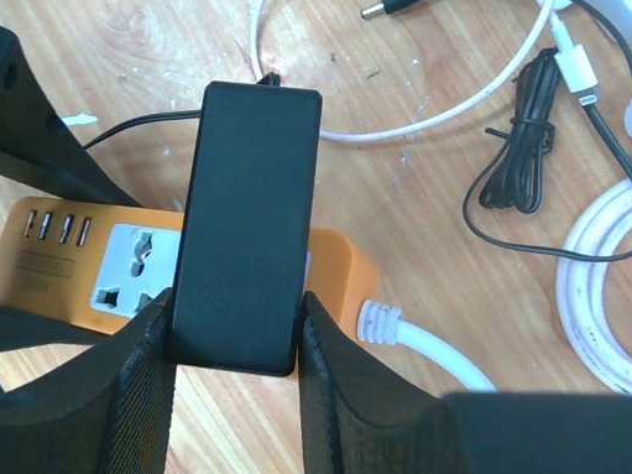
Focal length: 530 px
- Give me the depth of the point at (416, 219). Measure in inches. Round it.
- 9 inches
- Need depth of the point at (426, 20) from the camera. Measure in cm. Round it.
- 22 centimeters
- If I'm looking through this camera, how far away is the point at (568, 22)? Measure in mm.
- 212 millimeters
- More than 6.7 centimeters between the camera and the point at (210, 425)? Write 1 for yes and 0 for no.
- 0
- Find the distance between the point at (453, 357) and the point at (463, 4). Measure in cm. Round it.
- 14 centimeters
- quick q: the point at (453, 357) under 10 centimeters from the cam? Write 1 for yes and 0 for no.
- 0
